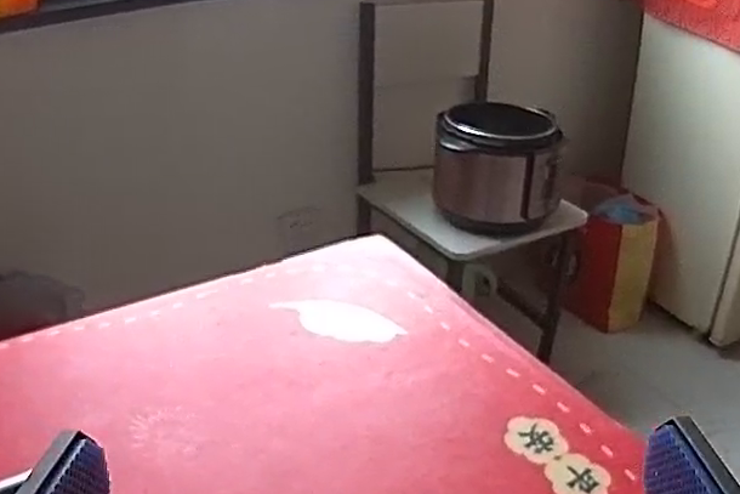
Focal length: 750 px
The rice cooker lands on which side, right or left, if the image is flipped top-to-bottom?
right
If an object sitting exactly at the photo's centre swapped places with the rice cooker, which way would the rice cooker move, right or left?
left
